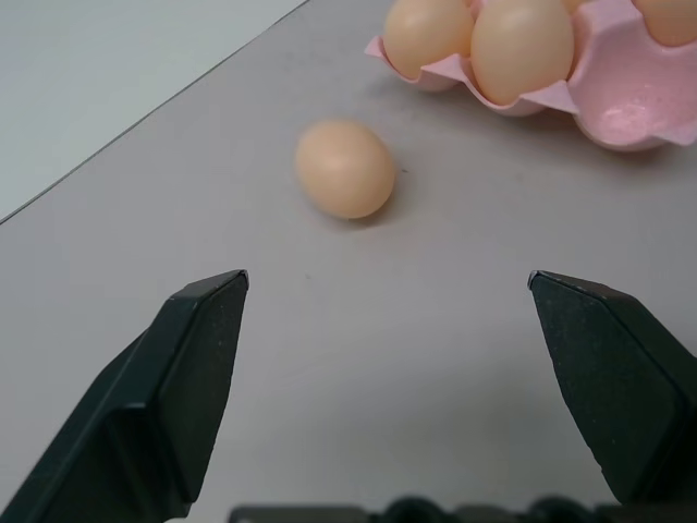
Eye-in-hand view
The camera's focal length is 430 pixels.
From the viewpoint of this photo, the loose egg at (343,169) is 16.7cm away.
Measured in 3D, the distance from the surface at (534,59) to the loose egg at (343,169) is 8.1cm.
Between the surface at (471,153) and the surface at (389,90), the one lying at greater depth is the surface at (389,90).
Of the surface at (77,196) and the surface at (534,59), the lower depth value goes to the surface at (534,59).
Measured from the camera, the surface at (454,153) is 18.8cm away.
